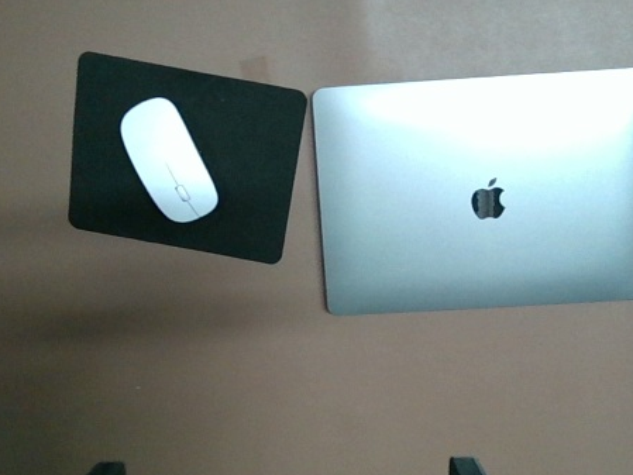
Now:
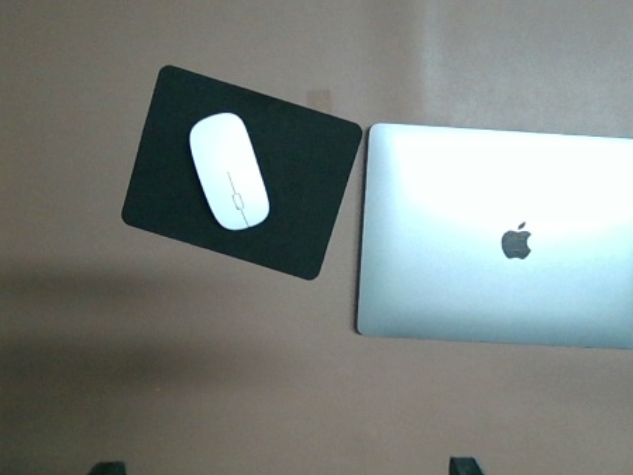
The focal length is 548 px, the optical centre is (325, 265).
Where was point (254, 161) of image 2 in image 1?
[193, 147]
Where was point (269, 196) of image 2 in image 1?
[216, 182]
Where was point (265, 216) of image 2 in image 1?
[215, 204]
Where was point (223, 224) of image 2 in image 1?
[172, 218]
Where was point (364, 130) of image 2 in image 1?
[308, 97]
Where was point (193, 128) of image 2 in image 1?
[124, 119]
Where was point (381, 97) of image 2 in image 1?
[322, 58]
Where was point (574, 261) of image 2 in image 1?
[554, 213]
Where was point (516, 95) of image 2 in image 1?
[474, 34]
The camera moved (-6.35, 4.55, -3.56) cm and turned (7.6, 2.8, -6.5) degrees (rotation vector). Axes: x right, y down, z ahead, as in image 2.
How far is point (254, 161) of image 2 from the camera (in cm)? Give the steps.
Same point in image 1: (193, 147)
Lens distortion: small
Without the rotation = (193, 147) rotated by (-7.6, -2.8, 6.5) degrees = (178, 205)
Disparity in x = 178 - 254 = -76 px
Pixels from centre = 178 - 325 = -147 px
Depth = (focal length * move right - pixels from centre * move ahead) / disparity = (548 * (-6.35) - (-147) * (-3.56)) / (-76) = (-3479.8 - 523.32) / (-76) = -4003.12 / (-76) = 52.7 cm
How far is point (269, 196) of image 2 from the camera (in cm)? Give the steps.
Same point in image 1: (216, 182)
Lens distortion: small
Without the rotation = (216, 182) rotated by (-7.6, -2.8, 6.5) degrees = (195, 241)
Disparity in x = 195 - 269 = -74 px
Pixels from centre = 195 - 325 = -130 px
Depth = (focal length * move right - pixels from centre * move ahead) / disparity = (548 * (-6.35) - (-130) * (-3.56)) / (-74) = (-3479.8 - 462.8) / (-74) = -3942.6 / (-74) = 53.3 cm
